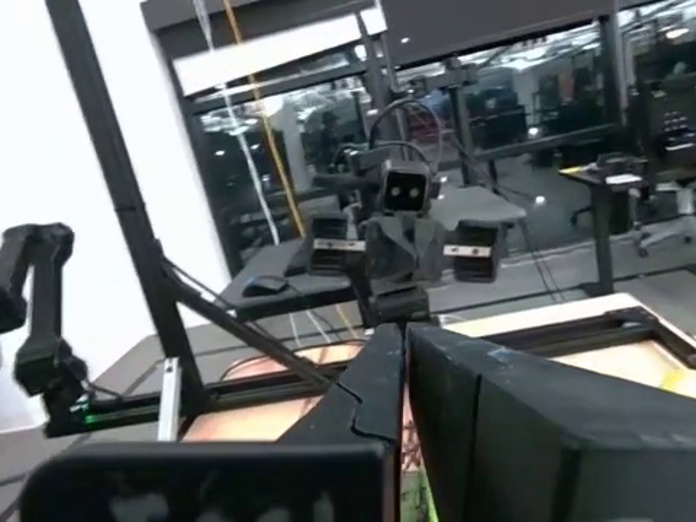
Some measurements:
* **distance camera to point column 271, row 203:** 12.7 ft.
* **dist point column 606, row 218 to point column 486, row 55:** 5.4 ft.
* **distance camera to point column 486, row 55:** 11.4 ft.
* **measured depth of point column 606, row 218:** 8.4 ft.
